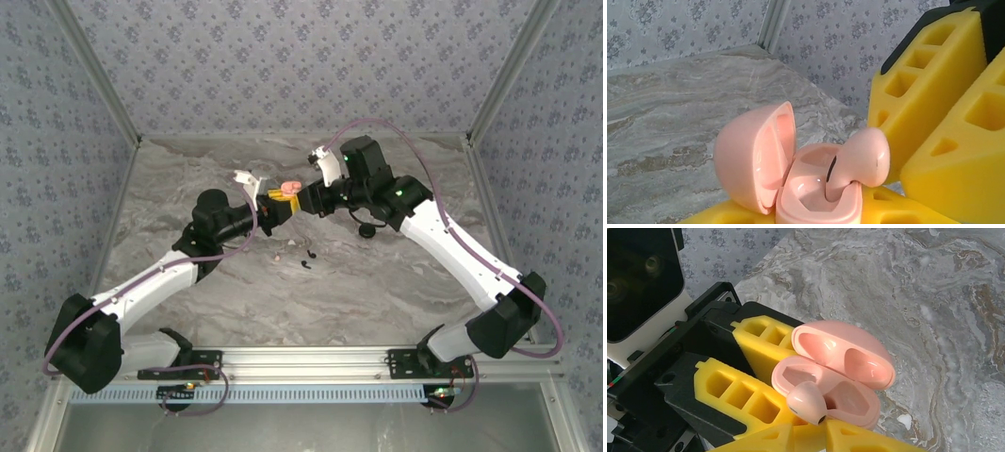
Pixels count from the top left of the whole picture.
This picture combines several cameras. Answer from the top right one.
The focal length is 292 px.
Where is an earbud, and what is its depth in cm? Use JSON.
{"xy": [866, 156], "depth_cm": 7.1}
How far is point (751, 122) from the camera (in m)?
0.07
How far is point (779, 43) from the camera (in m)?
0.89
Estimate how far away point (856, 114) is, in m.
0.71
